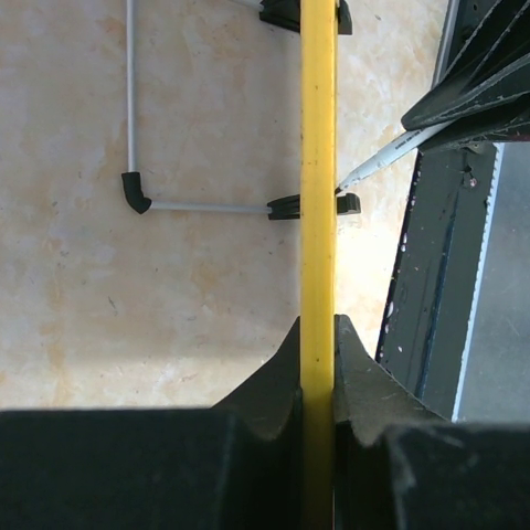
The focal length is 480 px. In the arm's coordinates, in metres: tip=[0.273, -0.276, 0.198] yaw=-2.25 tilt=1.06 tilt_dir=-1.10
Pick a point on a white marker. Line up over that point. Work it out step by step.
White marker: at (412, 138)
Where the gripper would land: (147, 308)
Error right in the picture: about 0.099 m
Error up in the picture: about 0.093 m
Picture right, in the arm's axes = (cos(yaw), sin(yaw)) = (cos(-2.25), sin(-2.25)) = (-0.628, -0.778)
Picture up, in the arm's axes = (-sin(yaw), cos(yaw)) = (0.778, -0.628)
Move = error right * picture right + error up * picture up = 0.099 * (-0.628, -0.778) + 0.093 * (0.778, -0.628) = (0.010, -0.135) m
Target = tip + move = (0.273, -0.276) + (0.010, -0.135) = (0.283, -0.411) m
Distance to move = sqrt(0.010^2 + (-0.135)^2) = 0.135 m
Lined up before the move (within 0.02 m)? 0.135 >= 0.02, so no
